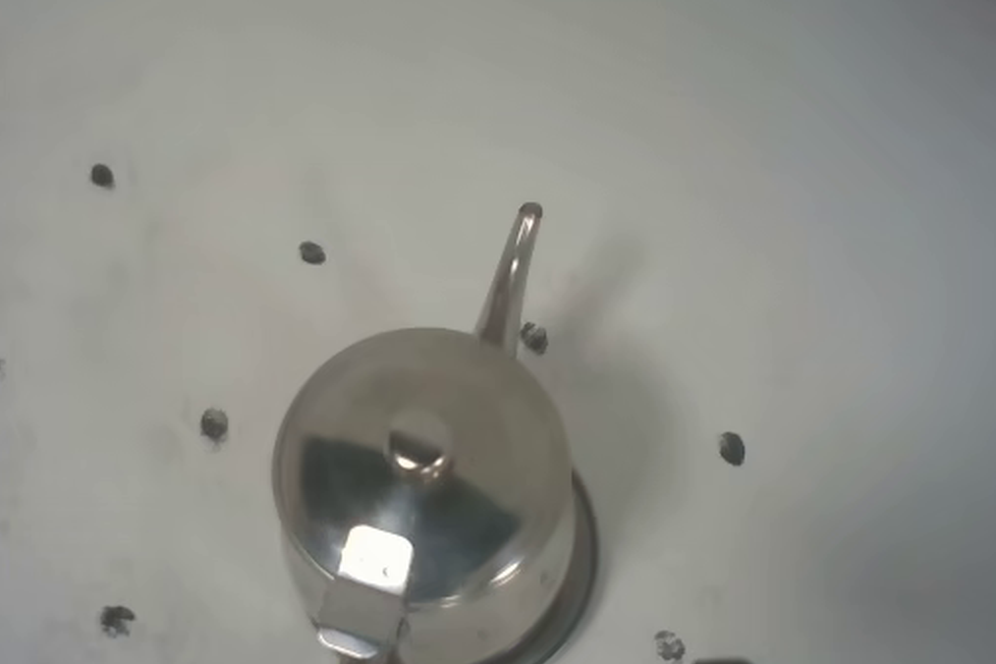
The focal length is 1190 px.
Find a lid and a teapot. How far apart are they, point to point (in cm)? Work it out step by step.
Lid: at (421, 437), depth ≈ 28.1 cm
Teapot: at (435, 509), depth ≈ 28.2 cm
Difference in the image plane ≈ 1.7 cm
Depth difference = 28.2 − 28.1 = 0.1 cm
Total distance = √(difference in the image plane² + depth difference²) = √(1.7² + 0.1²) = 1.7 cm
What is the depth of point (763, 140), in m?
0.426
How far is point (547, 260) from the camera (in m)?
0.414
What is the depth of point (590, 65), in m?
0.442
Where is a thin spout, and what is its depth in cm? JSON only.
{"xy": [503, 305], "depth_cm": 34.2}
